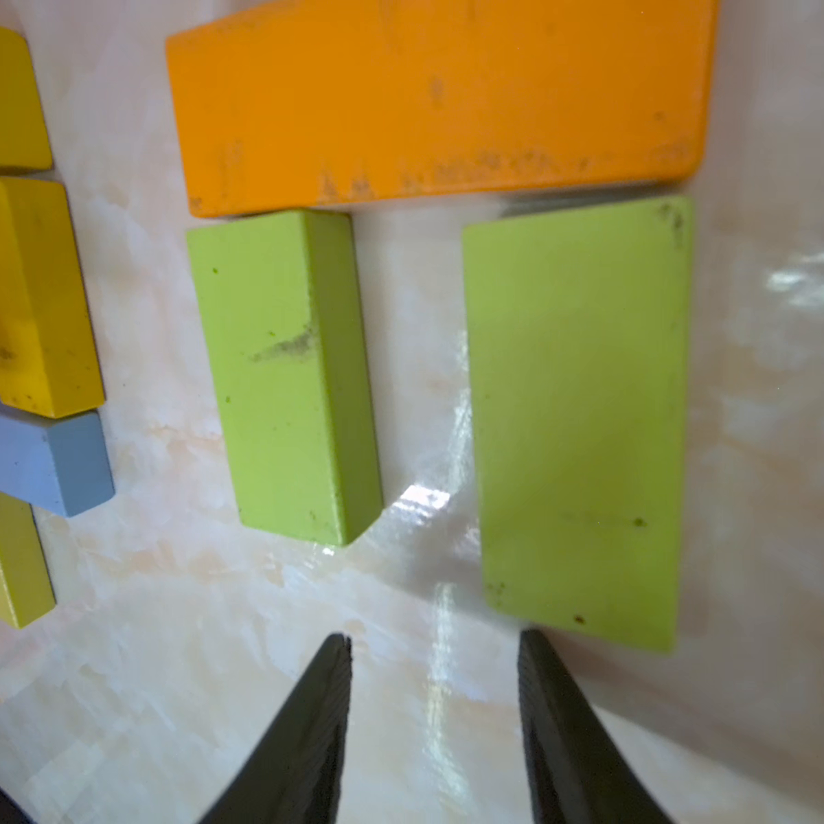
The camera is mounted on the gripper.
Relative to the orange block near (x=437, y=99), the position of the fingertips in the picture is lower.
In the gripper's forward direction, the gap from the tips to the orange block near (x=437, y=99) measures 1.3 centimetres.
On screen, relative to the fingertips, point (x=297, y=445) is higher.
